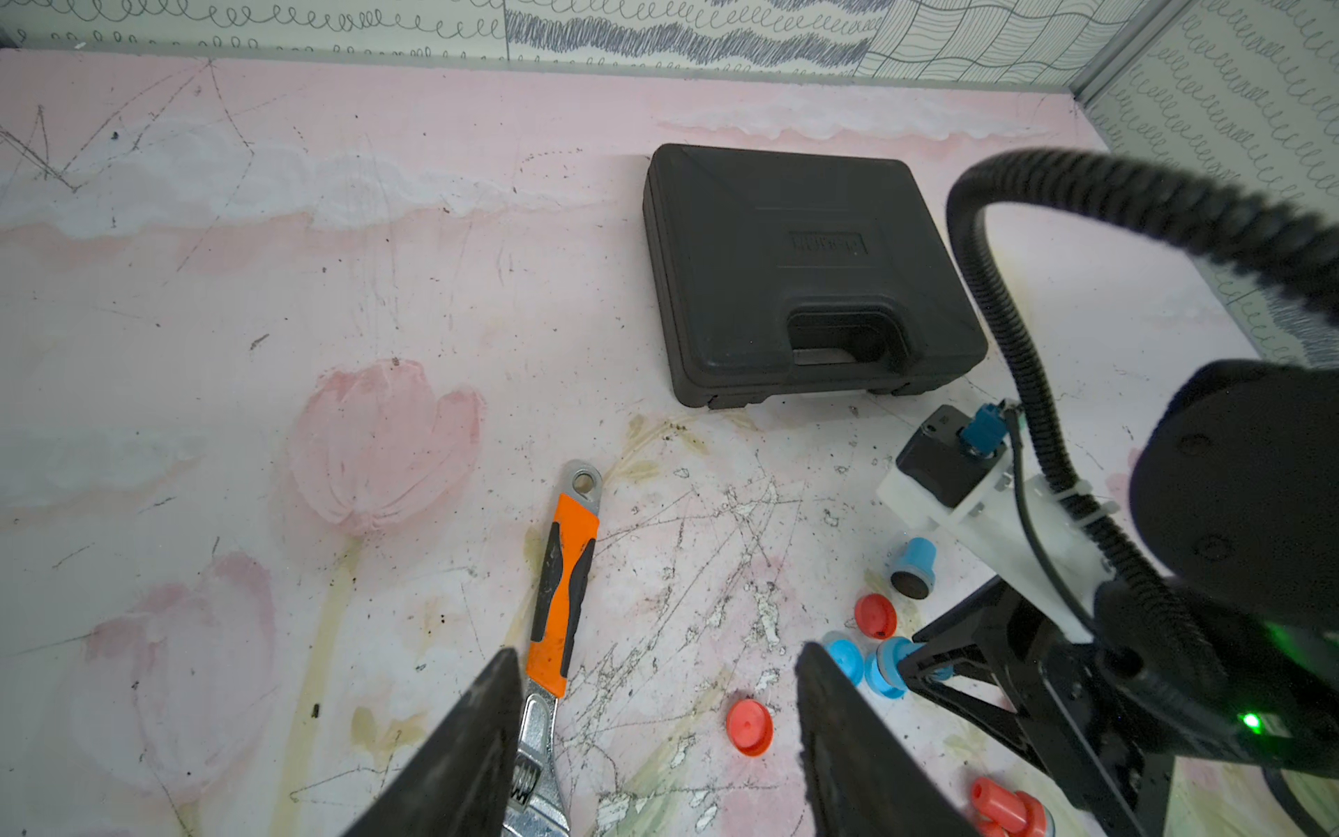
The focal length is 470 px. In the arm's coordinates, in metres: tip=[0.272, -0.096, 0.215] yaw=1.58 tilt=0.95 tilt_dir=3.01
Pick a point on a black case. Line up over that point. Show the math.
Black case: pixel (811, 294)
Going straight down, the gripper lands at: (593, 664)
Gap right in the picture ≈ 0.131 m
Gap up in the picture ≈ 0.213 m
Picture right, in the arm's axes = (cos(yaw), sin(yaw)) = (cos(1.58), sin(1.58)) = (-0.009, 1.000)
Picture up, in the arm's axes = (-sin(yaw), cos(yaw)) = (-1.000, -0.009)
Move = gap right × picture right + gap up × picture up = 0.131 × (-0.009, 1.000) + 0.213 × (-1.000, -0.009) = (-0.214, 0.129) m
New position = tip + move = (0.272, -0.096) + (-0.214, 0.129) = (0.058, 0.033) m
Distance to move = √((-0.214)² + 0.129²) = 0.250 m
Lined up before the move (within 0.02 m)? 0.250 ≥ 0.02, so no
